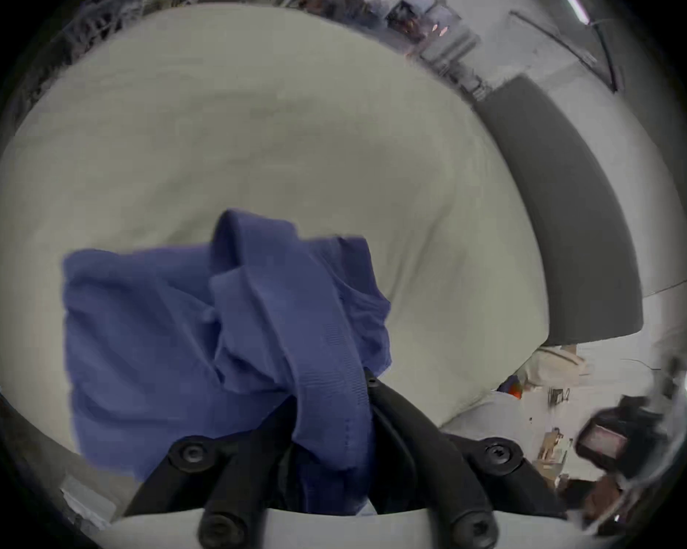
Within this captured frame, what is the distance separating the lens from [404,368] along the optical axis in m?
0.196

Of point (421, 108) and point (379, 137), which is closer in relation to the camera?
point (379, 137)

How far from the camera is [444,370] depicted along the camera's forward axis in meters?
0.223

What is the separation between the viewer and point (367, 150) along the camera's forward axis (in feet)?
0.801

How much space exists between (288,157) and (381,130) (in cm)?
17.6

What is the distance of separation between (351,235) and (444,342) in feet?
0.566

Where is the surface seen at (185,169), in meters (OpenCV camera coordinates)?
(-0.144, -0.097, 0.139)

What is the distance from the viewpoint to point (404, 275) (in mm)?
218

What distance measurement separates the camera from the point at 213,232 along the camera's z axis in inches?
5.48

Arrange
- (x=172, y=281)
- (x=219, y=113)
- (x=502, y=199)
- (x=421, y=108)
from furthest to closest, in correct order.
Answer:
(x=502, y=199)
(x=421, y=108)
(x=219, y=113)
(x=172, y=281)

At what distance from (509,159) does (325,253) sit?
1.201 metres

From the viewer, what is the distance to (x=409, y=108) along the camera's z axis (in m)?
0.346

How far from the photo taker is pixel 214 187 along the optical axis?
149mm

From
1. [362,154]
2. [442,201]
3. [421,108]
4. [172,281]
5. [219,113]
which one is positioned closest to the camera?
[172,281]

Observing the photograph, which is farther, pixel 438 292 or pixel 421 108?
pixel 421 108

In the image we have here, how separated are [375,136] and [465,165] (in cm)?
27.4

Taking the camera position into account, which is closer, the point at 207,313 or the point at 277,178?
the point at 207,313

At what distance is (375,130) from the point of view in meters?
0.266

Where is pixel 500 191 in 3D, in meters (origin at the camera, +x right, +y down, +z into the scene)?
(0.475, -0.255, 0.487)

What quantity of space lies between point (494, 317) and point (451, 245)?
0.169 m

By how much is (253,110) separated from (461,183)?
381 millimetres

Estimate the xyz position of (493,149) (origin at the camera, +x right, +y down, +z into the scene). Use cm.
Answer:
(63.6, -53.5, 63.0)

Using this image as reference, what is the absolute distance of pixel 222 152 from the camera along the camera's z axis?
15.8 centimetres
